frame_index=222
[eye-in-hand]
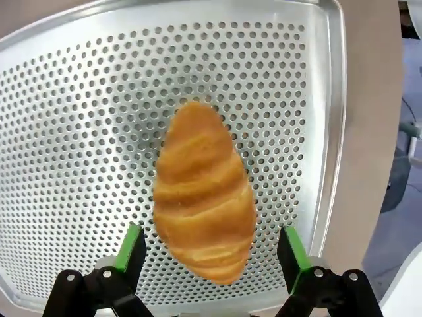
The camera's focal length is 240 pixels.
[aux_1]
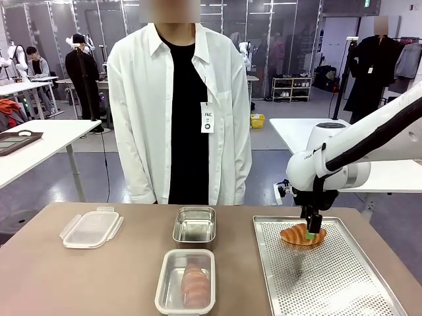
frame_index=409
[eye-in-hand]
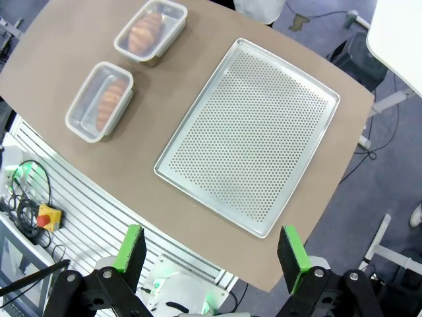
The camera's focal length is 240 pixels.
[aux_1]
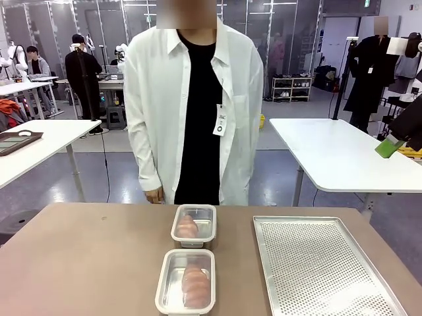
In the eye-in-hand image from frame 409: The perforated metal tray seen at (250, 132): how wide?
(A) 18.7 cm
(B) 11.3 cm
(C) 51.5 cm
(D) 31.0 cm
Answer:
D
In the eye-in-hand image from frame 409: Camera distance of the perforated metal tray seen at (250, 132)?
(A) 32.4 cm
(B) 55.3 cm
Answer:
B
